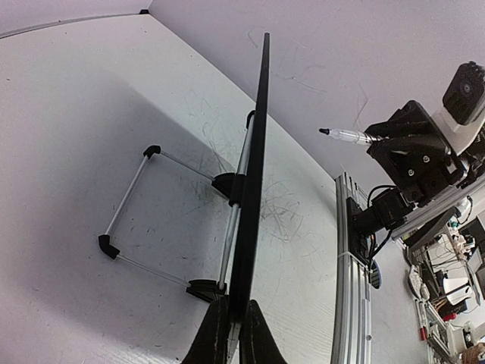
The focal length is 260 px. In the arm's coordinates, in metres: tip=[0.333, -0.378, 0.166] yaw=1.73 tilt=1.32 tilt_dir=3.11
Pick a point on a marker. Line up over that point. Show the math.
Marker: pixel (345, 136)
Where the gripper would land: (127, 341)
Error right in the picture ~ 0.064 m
Error up in the picture ~ 0.118 m
Picture right, in the arm's axes = (cos(yaw), sin(yaw)) = (cos(1.73), sin(1.73)) = (-0.159, 0.987)
Picture up, in the arm's axes = (-sin(yaw), cos(yaw)) = (-0.987, -0.159)
Move = error right * picture right + error up * picture up = 0.064 * (-0.159, 0.987) + 0.118 * (-0.987, -0.159) = (-0.127, 0.044) m
Target = tip + move = (0.333, -0.378) + (-0.127, 0.044) = (0.206, -0.334) m
Distance to move = sqrt((-0.127)**2 + 0.044**2) = 0.134 m
Lined up before moving (within 0.02 m)? 0.134 >= 0.02, so no
